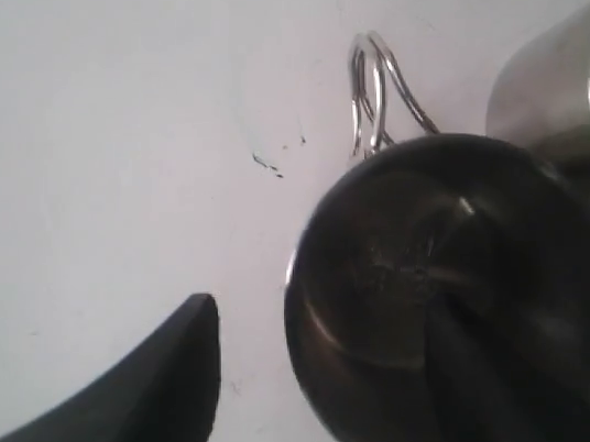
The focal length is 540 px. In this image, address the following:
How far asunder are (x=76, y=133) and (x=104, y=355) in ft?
0.27

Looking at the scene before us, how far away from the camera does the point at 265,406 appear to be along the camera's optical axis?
20.3 cm

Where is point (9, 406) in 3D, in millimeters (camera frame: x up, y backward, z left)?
(-65, -201, 100)

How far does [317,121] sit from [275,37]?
36 mm

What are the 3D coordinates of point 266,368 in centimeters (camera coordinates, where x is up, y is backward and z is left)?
(-5.4, -20.3, 1.0)

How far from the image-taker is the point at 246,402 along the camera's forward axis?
0.20 m

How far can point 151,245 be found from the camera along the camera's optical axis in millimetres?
202

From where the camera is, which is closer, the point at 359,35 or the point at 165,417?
the point at 165,417

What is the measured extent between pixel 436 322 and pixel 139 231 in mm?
128

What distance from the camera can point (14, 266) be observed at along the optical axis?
0.20 metres

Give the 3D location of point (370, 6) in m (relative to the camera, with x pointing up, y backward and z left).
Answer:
(0.083, -0.205, -0.029)

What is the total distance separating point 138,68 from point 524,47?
0.15 metres

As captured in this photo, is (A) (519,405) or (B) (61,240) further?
(B) (61,240)

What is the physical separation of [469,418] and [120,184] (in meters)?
0.15

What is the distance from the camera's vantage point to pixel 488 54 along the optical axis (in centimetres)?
20.6

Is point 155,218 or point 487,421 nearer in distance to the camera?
point 487,421

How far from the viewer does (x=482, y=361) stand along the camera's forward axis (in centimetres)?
8.8

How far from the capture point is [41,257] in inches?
7.93

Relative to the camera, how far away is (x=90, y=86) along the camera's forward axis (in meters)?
0.20

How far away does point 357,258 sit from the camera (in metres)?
0.19

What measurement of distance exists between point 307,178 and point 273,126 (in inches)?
0.93
